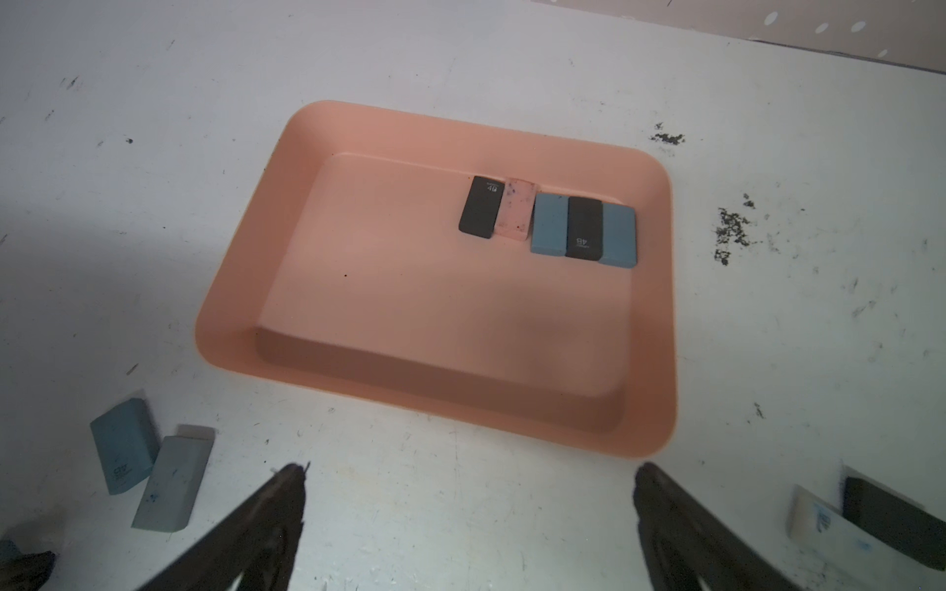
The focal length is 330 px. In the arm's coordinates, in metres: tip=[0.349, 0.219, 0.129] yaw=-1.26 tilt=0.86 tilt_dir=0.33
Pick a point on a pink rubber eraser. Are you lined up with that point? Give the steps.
Pink rubber eraser: pixel (514, 218)
Going straight down, the gripper lands at: (475, 462)
Offset right in the image ~ 0.027 m
Offset up in the image ~ 0.153 m
Image right, in the arm's axes = (cos(yaw), sin(yaw)) = (cos(-1.26), sin(-1.26)) = (0.306, -0.952)
Image up, in the arm's axes = (-sin(yaw), cos(yaw)) = (0.952, 0.306)
Move = offset right * image right + offset up * image up = 0.027 * (0.306, -0.952) + 0.153 * (0.952, 0.306) = (0.154, 0.021) m
New position = tip + move = (0.349, 0.219) + (0.154, 0.021) = (0.503, 0.240) m
Length of the move = sqrt(0.154**2 + 0.021**2) = 0.155 m
Lined up (within 0.02 m)? 0.155 >= 0.02, so no
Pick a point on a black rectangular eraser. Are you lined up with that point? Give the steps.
Black rectangular eraser: pixel (478, 218)
Going straight down, the gripper lands at: (475, 462)
Offset right in the image ~ 0.001 m
Offset up in the image ~ 0.152 m
Image right, in the arm's axes = (cos(yaw), sin(yaw)) = (cos(-1.26), sin(-1.26)) = (0.306, -0.952)
Image up, in the arm's axes = (-sin(yaw), cos(yaw)) = (0.952, 0.306)
Move = offset right * image right + offset up * image up = 0.001 * (0.306, -0.952) + 0.152 * (0.952, 0.306) = (0.145, 0.046) m
New position = tip + move = (0.349, 0.219) + (0.145, 0.046) = (0.494, 0.265) m
Length of the move = sqrt(0.145**2 + 0.046**2) = 0.152 m
Lined up (within 0.02 m)? 0.152 >= 0.02, so no
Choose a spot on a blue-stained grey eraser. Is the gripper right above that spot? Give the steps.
Blue-stained grey eraser: pixel (123, 429)
Going straight down, the gripper lands at: (475, 462)
Offset right in the image ~ -0.211 m
Offset up in the image ~ 0.013 m
Image right, in the arm's axes = (cos(yaw), sin(yaw)) = (cos(-1.26), sin(-1.26)) = (0.306, -0.952)
Image up, in the arm's axes = (-sin(yaw), cos(yaw)) = (0.952, 0.306)
Move = offset right * image right + offset up * image up = -0.211 * (0.306, -0.952) + 0.013 * (0.952, 0.306) = (-0.052, 0.205) m
New position = tip + move = (0.349, 0.219) + (-0.052, 0.205) = (0.297, 0.424) m
Length of the move = sqrt((-0.052)**2 + 0.205**2) = 0.211 m
Lined up (within 0.02 m)? 0.211 >= 0.02, so no
